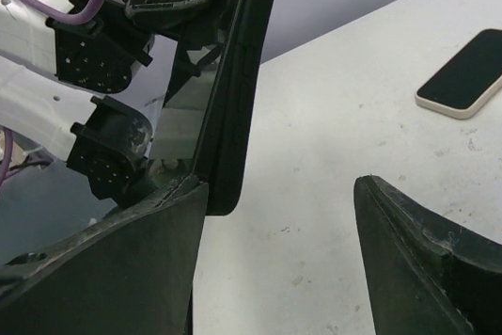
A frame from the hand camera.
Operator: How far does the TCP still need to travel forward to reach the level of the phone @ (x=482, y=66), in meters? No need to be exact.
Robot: 0.28 m
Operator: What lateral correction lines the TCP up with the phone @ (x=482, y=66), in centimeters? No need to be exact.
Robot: right by 23 cm
